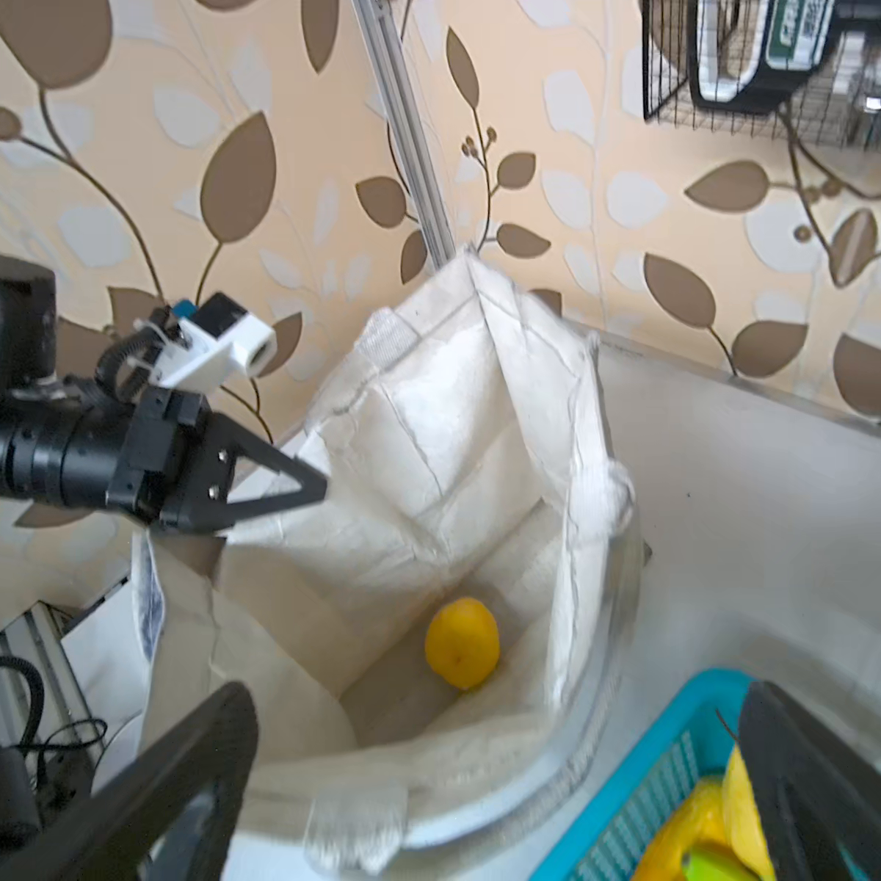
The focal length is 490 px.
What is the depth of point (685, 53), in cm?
31.6
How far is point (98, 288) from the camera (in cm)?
54.6
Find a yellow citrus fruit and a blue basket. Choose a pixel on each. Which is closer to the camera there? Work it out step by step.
Yellow citrus fruit: pixel (460, 640), depth: about 41.6 cm
Blue basket: pixel (685, 744), depth: about 32.5 cm
Comparison: 32.5 < 41.6
Answer: blue basket
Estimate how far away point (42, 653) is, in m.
0.561
